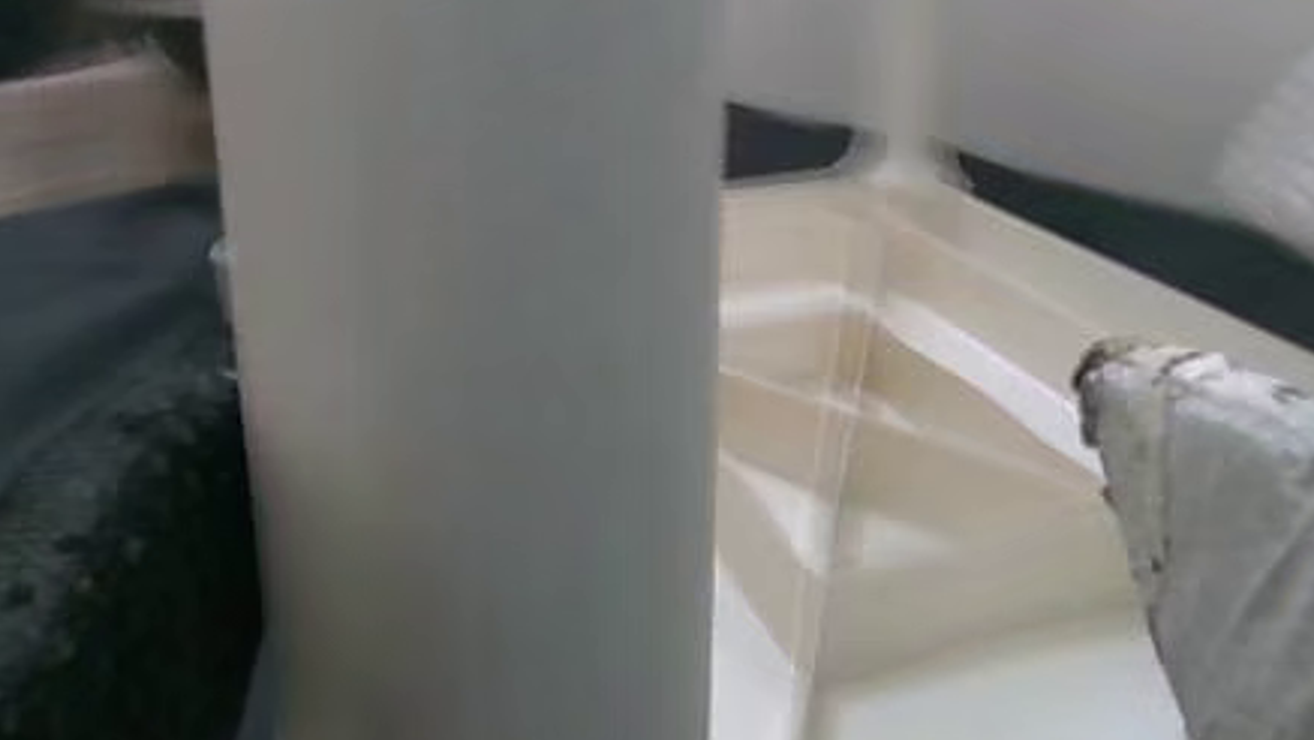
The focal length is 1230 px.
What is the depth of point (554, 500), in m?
0.078
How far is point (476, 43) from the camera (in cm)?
7.0
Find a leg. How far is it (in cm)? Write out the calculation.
Pixel: (482, 314)
Edge pixels: (236, 279), (717, 279)
Size in the image = 717 - 236 = 481 px
Physical size ≈ 3.1 cm
Depth = focal length × physical size / size in the image = 1230 × 3.1 / 481 = 7.9 cm
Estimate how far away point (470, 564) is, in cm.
7.8
